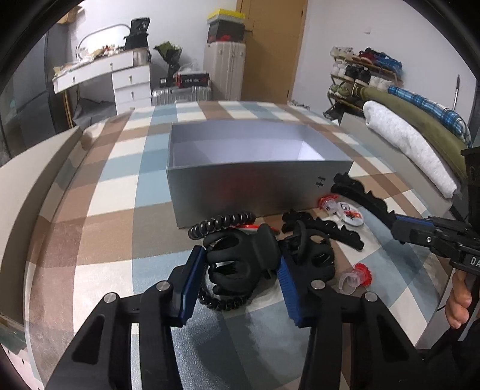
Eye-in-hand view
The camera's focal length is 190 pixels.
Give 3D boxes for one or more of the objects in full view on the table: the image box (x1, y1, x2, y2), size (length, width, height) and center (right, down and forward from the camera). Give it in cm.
black spiral hair tie: [188, 211, 256, 240], [4.9, 1.0, 4.2], [-1.3, 3.2, 13.7] cm

